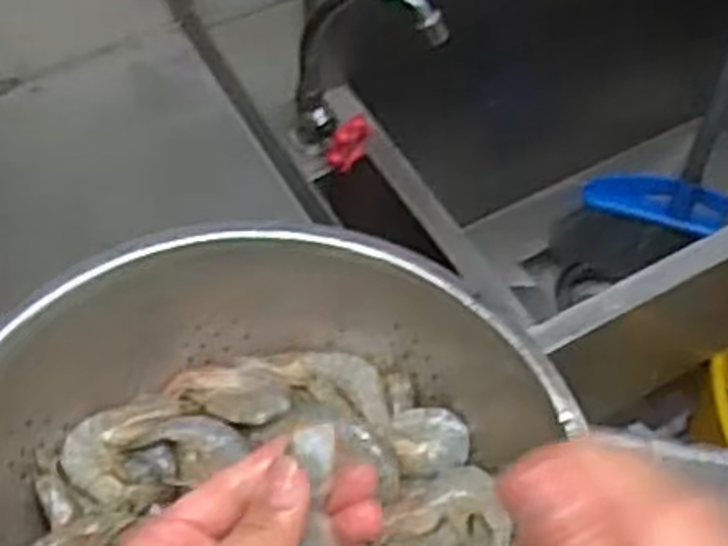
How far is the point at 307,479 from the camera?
40.3cm

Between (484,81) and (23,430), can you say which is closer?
(23,430)

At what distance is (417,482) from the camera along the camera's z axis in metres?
0.593

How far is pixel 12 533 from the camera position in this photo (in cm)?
57.0

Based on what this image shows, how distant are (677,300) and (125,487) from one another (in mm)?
873

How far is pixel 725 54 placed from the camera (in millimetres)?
1137

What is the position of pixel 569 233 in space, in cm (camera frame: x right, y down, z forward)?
(25.6, -4.9, 135.0)

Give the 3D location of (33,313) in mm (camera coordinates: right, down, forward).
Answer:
(-171, 21, 561)

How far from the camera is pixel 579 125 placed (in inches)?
46.17

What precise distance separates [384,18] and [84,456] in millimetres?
557

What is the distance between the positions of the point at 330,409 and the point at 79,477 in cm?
14.2

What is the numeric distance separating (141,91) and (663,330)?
74.0 centimetres

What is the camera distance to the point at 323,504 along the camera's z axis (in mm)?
407

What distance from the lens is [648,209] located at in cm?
129.6

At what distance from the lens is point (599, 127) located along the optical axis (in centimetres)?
118.3

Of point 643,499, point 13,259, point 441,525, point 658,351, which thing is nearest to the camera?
point 643,499

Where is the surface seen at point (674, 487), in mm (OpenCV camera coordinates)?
(114, 79, 394)

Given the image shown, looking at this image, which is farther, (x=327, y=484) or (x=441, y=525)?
(x=441, y=525)

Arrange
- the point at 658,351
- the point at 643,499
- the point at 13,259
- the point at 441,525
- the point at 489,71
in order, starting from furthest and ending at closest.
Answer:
1. the point at 658,351
2. the point at 489,71
3. the point at 13,259
4. the point at 441,525
5. the point at 643,499

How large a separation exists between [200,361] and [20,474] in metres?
0.121

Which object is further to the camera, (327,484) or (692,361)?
(692,361)

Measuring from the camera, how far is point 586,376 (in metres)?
1.325

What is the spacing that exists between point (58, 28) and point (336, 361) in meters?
0.387
